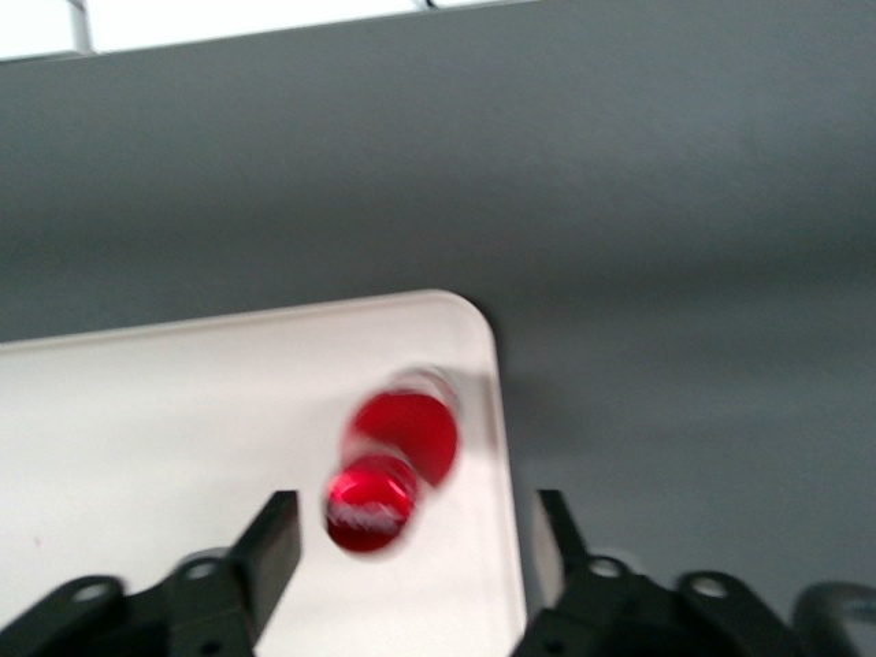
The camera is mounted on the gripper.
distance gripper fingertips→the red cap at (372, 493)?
Approx. 12 millimeters
